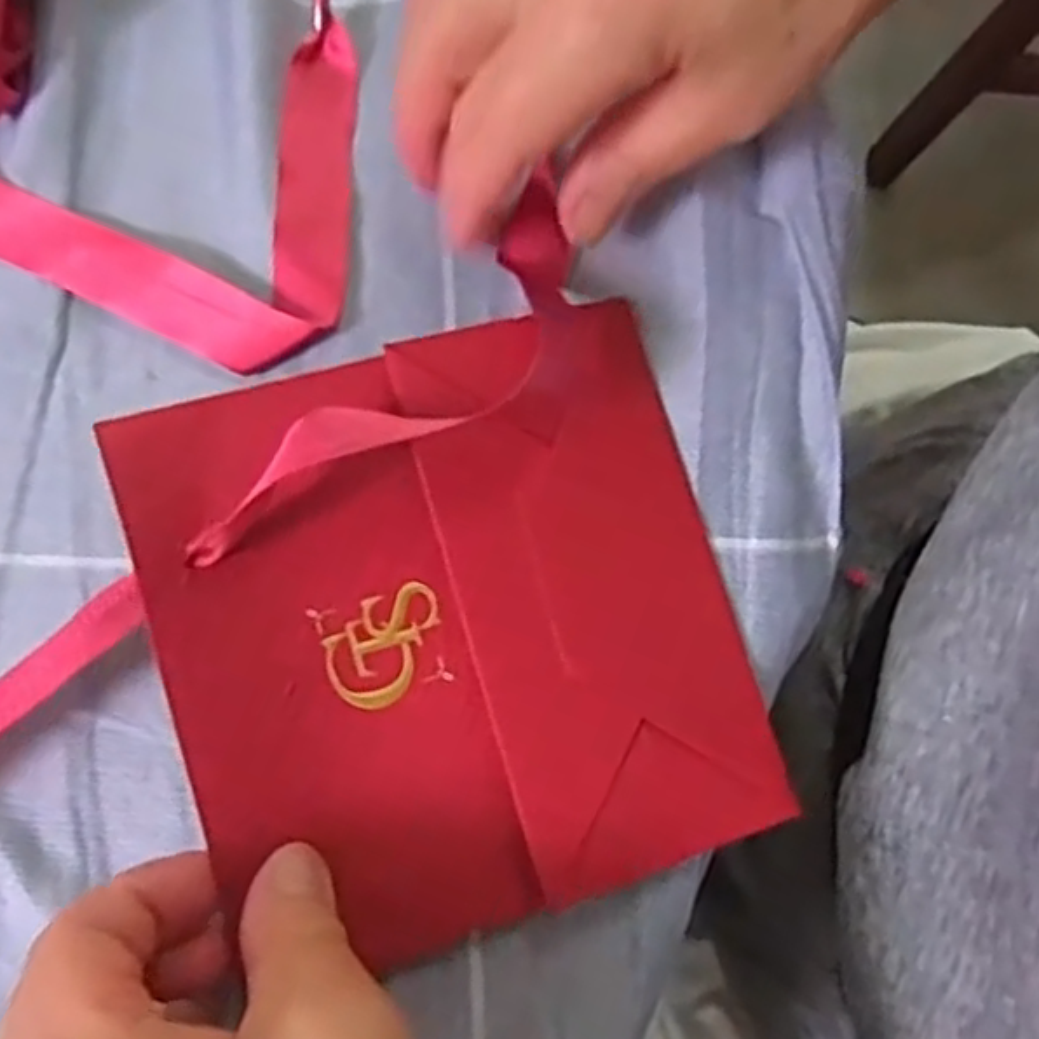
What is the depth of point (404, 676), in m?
0.239
